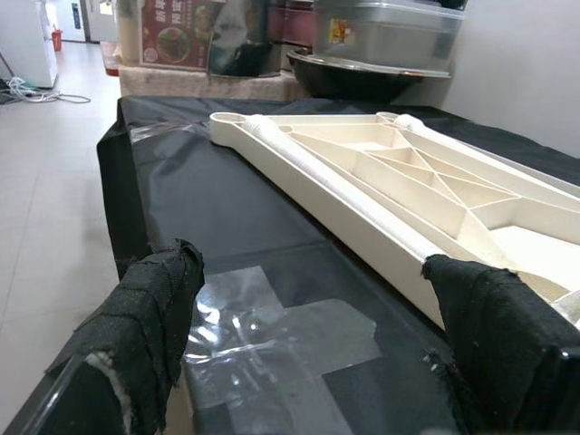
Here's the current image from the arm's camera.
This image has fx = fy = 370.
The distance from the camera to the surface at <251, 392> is 7.5 in.
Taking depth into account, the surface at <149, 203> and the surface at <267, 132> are 7.1 in apart.
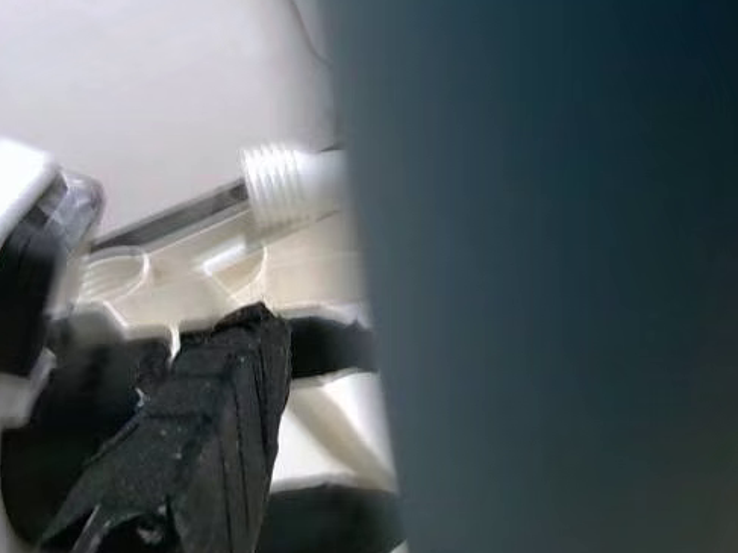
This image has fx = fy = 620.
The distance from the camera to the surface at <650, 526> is 2.7 in.
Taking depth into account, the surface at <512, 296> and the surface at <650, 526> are 1.4 in apart.
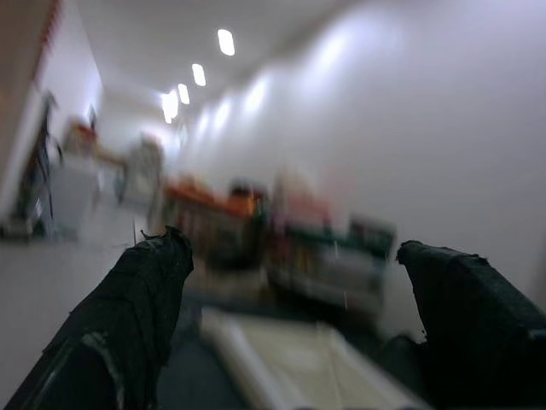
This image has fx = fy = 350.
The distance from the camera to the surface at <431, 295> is 3.4 in.
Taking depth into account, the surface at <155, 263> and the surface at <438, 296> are 2.6 in apart.
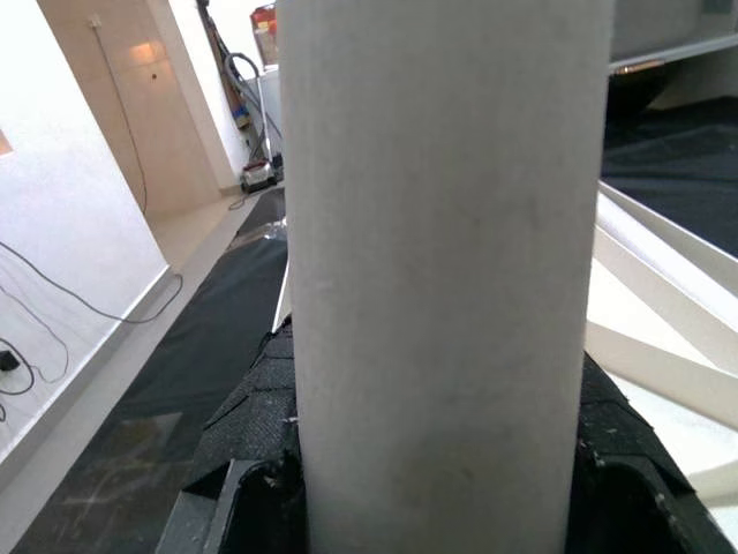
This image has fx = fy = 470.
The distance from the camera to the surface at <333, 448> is 2.2 in.
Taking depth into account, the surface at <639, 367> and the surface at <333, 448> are 10.0 in apart.
